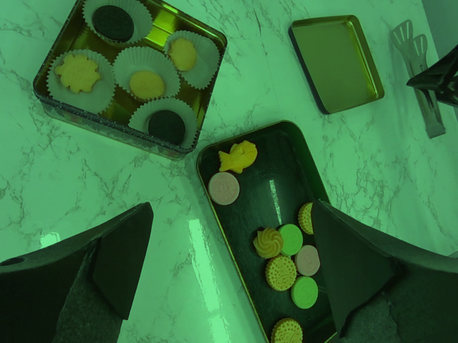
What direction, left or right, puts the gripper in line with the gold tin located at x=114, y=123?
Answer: Left.
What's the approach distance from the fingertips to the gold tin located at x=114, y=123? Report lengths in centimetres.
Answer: Roughly 14.4 centimeters ahead of the tips.
